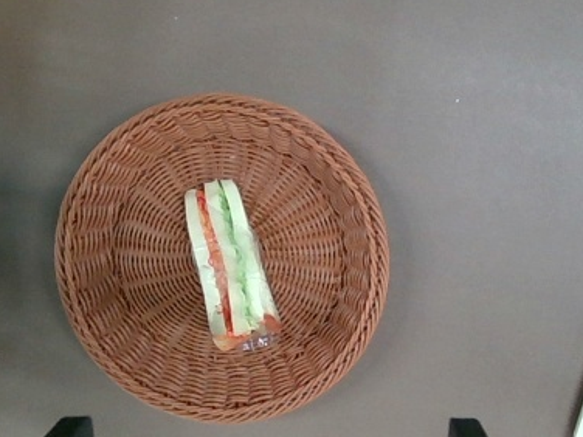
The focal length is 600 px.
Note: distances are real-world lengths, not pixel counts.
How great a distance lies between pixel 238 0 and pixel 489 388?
1.446 feet

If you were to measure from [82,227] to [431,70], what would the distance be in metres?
0.35

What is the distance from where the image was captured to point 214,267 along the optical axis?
1.613ft

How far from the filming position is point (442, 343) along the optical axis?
580 millimetres

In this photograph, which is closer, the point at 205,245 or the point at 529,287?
the point at 205,245

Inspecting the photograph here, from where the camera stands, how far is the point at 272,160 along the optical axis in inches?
21.84

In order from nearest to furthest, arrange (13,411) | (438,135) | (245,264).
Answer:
(245,264) < (438,135) < (13,411)

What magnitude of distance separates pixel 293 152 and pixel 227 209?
0.08 m

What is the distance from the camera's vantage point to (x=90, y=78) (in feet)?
1.87

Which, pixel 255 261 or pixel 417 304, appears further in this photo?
pixel 417 304

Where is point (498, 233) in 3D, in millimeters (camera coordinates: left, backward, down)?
(-197, -562, 14)

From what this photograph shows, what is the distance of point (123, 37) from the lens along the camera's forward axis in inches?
22.18

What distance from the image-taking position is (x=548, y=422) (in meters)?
0.58

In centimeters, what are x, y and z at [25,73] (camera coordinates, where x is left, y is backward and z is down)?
(24.7, -57.4, -13.5)

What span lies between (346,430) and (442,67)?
1.197ft

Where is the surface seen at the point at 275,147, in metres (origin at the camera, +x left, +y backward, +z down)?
(0.014, -0.549, -0.064)

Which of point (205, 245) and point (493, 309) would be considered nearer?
point (205, 245)

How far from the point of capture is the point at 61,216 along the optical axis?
1.762 feet

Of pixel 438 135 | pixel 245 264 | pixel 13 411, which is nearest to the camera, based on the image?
pixel 245 264

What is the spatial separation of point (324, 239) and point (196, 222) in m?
0.12

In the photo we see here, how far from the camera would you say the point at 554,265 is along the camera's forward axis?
562 mm

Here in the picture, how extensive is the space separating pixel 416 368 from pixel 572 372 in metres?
0.15

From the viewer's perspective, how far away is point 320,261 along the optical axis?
1.846 ft
